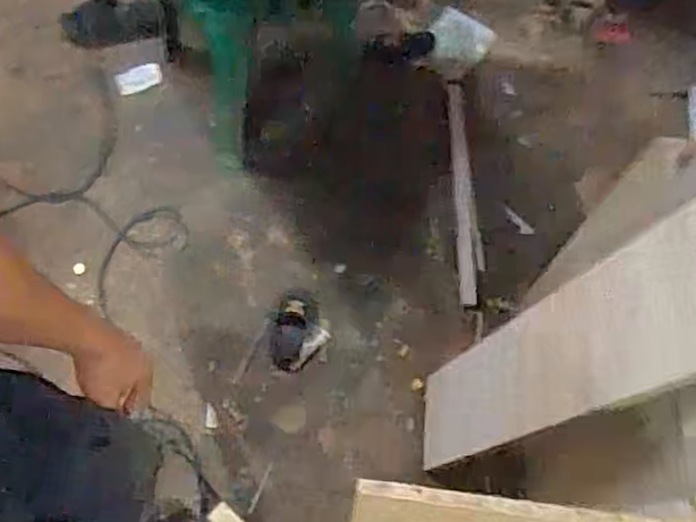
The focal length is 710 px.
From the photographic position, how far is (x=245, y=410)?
141.6cm

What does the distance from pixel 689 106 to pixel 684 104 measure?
37mm

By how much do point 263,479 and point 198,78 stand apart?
37.39 inches

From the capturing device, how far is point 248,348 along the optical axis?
1472 mm

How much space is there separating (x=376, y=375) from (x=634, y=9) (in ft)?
3.732

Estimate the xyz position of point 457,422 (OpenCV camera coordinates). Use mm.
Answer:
(186, 279, 1279)

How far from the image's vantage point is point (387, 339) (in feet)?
4.964

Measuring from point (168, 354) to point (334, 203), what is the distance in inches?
20.73

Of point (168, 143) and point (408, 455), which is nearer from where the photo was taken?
point (408, 455)

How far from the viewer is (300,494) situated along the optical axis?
1.354 metres

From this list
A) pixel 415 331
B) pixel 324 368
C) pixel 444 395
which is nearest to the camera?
pixel 444 395

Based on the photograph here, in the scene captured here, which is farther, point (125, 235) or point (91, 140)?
point (91, 140)

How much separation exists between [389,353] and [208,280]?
0.414 meters

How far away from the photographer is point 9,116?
1.707 metres

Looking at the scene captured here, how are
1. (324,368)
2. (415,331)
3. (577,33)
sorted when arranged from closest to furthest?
(324,368), (415,331), (577,33)

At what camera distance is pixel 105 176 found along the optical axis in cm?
164.8

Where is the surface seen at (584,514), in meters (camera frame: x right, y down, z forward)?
(0.261, 0.283, 0.846)

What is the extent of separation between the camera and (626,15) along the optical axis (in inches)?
73.07

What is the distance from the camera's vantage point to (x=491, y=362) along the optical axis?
1218 millimetres

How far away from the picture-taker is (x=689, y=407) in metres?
0.807

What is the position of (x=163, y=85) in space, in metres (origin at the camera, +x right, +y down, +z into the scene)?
(-0.450, -0.428, 1.690)

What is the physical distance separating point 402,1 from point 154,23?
2.112 feet

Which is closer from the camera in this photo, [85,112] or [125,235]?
[125,235]
